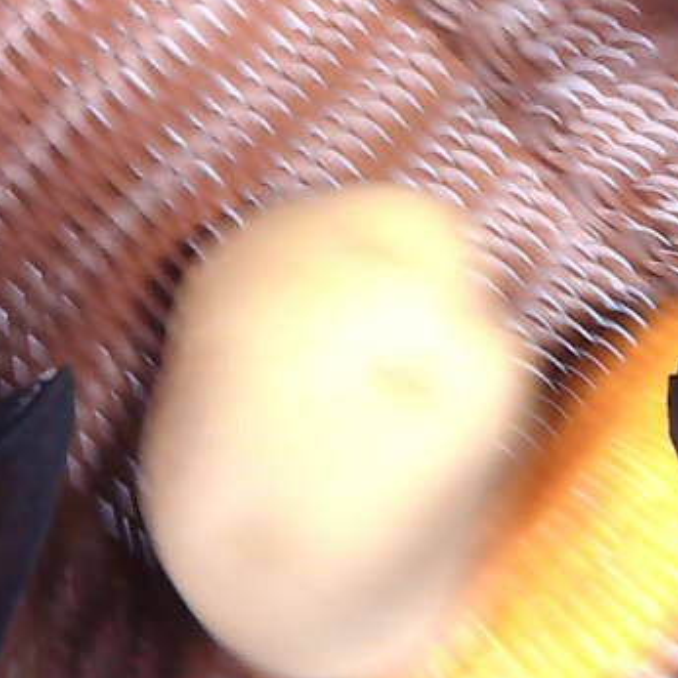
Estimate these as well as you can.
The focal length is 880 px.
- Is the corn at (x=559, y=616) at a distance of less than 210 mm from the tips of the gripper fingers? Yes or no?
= Yes.
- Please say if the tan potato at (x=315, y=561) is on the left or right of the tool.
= left
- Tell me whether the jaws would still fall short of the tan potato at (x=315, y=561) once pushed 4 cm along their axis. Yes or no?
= No.
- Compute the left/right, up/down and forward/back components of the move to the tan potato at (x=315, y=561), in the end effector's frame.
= 11 mm left, 45 mm down, 16 mm forward.
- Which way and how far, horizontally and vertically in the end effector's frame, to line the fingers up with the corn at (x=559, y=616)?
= 38 mm right, 69 mm down.
